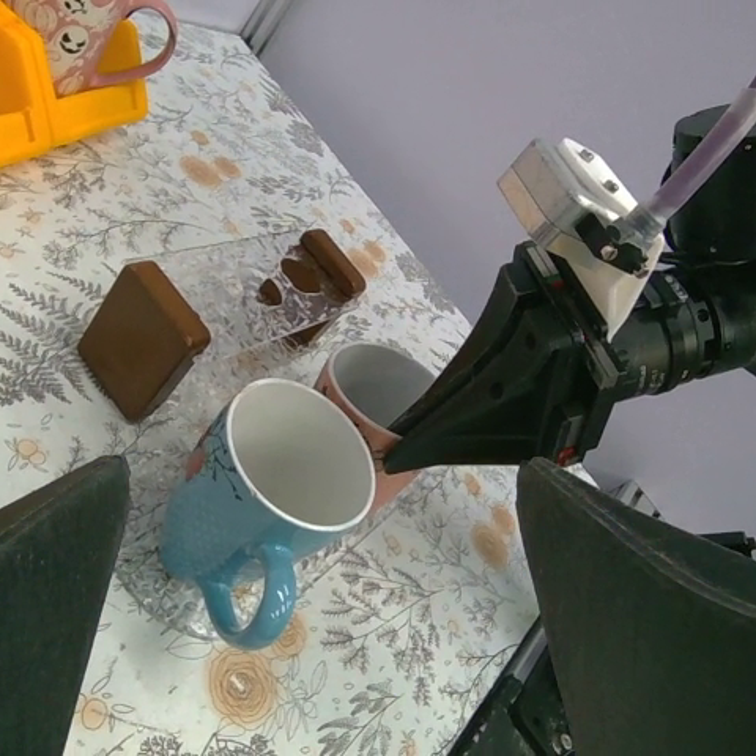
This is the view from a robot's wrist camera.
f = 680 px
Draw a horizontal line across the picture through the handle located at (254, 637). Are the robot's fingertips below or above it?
above
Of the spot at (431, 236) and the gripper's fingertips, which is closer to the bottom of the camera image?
the gripper's fingertips
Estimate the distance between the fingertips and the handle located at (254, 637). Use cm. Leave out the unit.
15.8
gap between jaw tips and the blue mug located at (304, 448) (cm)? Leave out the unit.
20.7
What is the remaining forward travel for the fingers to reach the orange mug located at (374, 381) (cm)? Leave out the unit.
18.9
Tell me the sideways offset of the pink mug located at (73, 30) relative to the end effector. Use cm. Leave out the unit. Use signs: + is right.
-17.2
